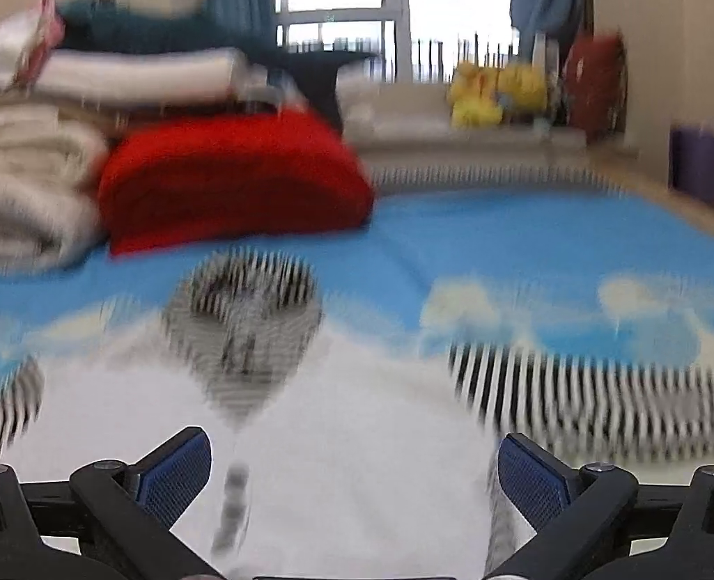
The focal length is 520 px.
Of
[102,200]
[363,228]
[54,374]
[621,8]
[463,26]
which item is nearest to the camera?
[54,374]

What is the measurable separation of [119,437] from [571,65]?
5.812ft

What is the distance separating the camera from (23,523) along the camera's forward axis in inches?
2.45

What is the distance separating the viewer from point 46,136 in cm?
94.6

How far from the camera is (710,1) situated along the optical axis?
1.209 meters

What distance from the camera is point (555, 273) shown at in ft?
2.843

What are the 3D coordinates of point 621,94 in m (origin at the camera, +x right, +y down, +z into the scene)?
(0.862, -0.649, 1.468)

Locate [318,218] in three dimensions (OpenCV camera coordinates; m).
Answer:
(-0.079, -0.146, 1.067)

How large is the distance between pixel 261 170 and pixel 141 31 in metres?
0.507

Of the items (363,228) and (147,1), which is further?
(147,1)

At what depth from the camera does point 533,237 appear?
103.9cm

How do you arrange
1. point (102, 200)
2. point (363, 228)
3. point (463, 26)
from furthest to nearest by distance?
1. point (463, 26)
2. point (363, 228)
3. point (102, 200)

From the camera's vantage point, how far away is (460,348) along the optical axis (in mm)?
645

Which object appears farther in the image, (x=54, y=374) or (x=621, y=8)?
(x=621, y=8)

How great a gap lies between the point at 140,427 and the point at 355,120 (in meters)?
1.242

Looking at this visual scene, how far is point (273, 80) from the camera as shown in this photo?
1149mm

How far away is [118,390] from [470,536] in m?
0.425

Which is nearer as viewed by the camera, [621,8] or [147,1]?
[147,1]

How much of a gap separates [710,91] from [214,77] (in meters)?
1.494

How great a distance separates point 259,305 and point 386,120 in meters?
1.118

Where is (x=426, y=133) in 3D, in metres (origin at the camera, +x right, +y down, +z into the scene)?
(0.211, -0.477, 1.531)

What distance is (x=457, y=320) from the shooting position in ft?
2.388

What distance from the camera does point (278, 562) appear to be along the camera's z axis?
34.9 cm
